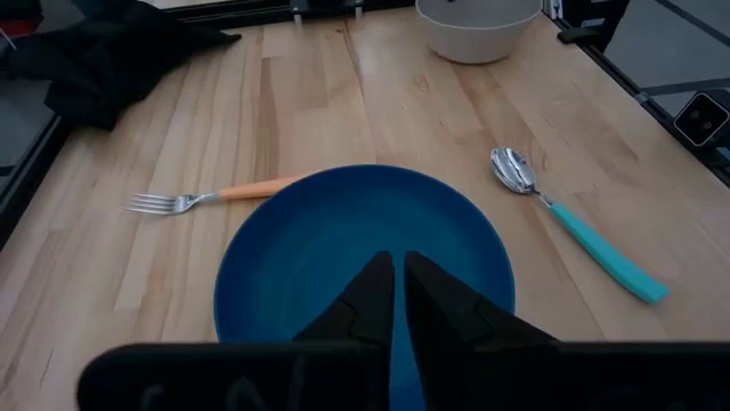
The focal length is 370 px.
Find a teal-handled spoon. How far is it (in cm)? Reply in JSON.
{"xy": [513, 170], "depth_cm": 36.3}
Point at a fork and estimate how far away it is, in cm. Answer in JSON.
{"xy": [145, 203], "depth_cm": 37.1}
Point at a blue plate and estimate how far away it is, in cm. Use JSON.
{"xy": [361, 210], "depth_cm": 32.4}
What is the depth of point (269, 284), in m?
0.278
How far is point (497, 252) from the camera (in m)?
0.251
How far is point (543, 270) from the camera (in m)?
0.298
